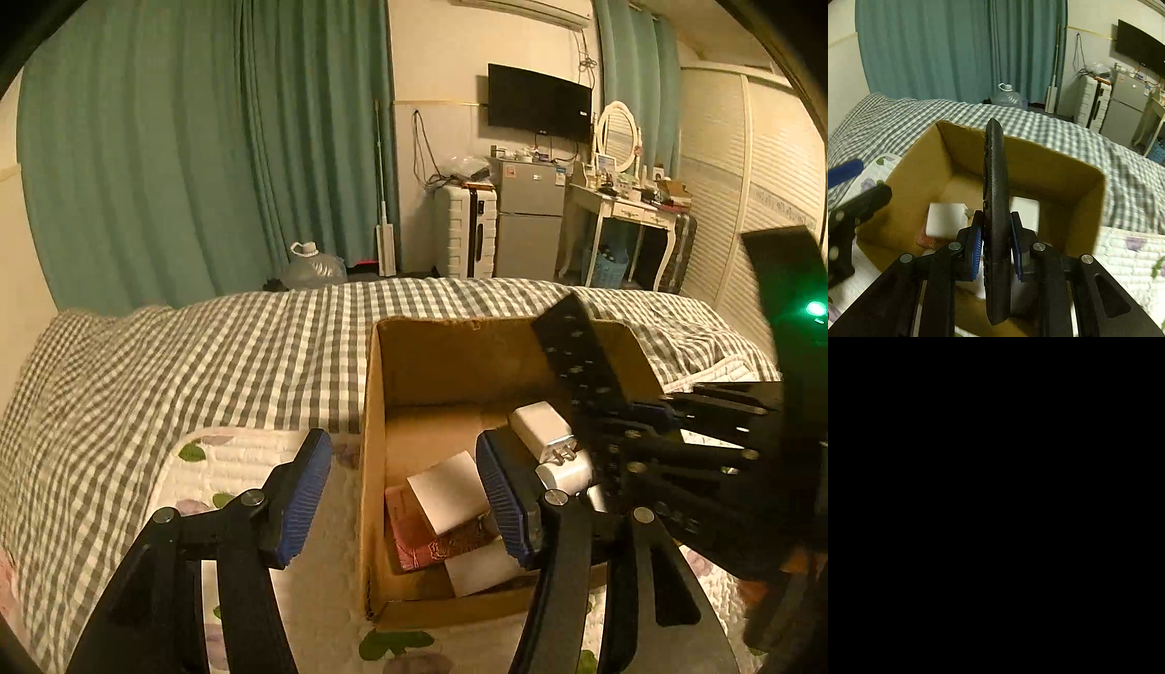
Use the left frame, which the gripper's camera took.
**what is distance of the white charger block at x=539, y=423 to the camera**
248 mm

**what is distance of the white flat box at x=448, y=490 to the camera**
207 mm

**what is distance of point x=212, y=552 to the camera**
60 mm

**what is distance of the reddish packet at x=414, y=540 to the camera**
208 mm

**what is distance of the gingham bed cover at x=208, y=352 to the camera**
343 mm

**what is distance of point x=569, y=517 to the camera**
66 mm

